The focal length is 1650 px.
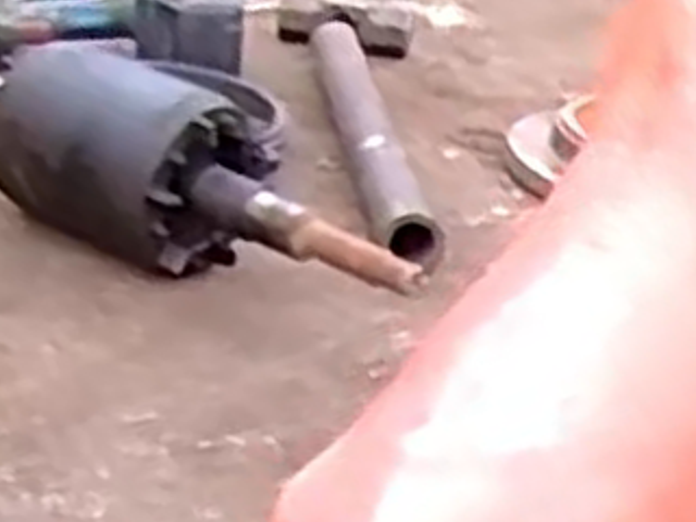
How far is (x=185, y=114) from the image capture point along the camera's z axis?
3.065 ft

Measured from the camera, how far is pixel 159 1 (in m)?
1.243

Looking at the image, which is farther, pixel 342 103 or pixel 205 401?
pixel 342 103

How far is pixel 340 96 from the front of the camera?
1331 mm

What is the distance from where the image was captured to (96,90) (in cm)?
95.1

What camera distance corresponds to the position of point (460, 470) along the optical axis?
0.211 m

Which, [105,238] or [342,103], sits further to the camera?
[342,103]

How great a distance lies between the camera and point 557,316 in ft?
0.725

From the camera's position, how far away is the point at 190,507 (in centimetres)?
73.7

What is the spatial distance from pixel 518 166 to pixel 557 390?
1021 mm

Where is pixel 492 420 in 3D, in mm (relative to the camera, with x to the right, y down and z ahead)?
(19, 21, 215)

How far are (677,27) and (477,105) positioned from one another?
112.0cm

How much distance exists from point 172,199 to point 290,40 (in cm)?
50.0

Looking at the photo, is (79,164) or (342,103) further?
(342,103)

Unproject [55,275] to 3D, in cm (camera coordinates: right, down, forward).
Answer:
(-16.5, 0.8, 93.0)

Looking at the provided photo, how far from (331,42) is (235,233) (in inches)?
18.07

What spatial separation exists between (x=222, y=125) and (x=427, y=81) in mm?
471

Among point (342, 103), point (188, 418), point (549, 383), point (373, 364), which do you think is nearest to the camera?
point (549, 383)

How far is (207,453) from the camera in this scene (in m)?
0.780

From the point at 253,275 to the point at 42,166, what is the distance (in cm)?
13.8

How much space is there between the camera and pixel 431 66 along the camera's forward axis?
1400mm

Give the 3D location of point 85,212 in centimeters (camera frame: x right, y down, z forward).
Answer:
(-15.3, -2.8, 96.0)

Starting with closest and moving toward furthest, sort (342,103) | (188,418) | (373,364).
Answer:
(188,418), (373,364), (342,103)
